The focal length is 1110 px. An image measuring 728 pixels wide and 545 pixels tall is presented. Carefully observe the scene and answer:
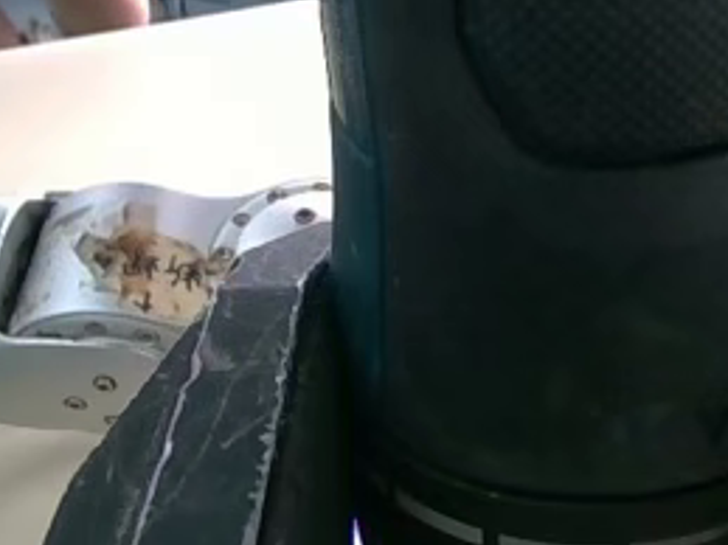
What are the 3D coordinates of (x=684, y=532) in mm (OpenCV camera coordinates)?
(22, 18, 75)

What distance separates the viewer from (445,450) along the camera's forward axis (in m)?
0.077

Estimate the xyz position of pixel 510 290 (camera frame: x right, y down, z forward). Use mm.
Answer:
(9, 1, 68)

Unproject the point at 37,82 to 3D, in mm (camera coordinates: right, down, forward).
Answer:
(-169, -100, 593)

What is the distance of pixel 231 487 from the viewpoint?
0.065m

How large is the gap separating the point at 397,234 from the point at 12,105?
1.783 feet

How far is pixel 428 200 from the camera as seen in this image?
68 mm

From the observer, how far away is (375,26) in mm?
65

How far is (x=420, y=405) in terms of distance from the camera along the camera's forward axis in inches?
3.00

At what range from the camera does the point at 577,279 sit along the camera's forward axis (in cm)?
6.7

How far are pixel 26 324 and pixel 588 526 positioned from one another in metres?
0.230

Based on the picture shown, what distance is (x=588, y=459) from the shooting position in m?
0.073

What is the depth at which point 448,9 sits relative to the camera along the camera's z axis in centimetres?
6.2

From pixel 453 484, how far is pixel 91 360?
0.723ft

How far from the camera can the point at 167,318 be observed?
11.08 inches

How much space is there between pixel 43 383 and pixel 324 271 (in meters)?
0.221

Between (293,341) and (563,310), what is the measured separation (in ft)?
0.062
